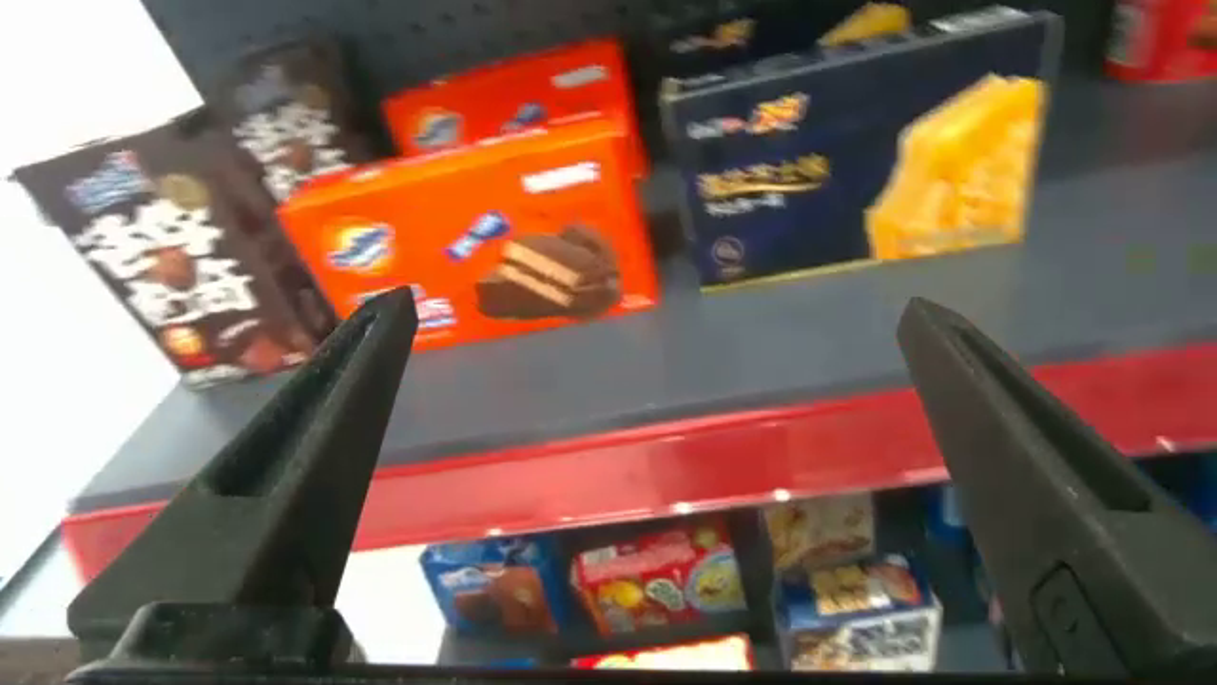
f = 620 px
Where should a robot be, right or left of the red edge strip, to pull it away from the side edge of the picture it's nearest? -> left
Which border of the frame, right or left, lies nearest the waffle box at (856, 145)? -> right
